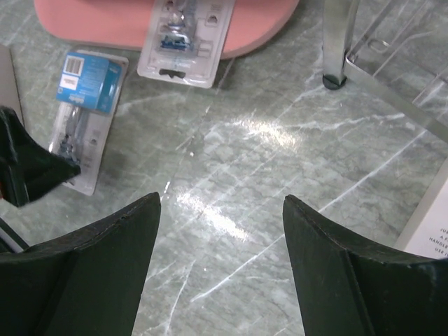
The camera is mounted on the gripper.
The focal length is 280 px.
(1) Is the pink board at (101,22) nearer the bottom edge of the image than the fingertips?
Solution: No
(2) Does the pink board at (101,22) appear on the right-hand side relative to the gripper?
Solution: No
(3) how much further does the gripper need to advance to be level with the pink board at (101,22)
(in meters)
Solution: 0.294 meters
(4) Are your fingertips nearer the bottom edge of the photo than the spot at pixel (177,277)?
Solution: No
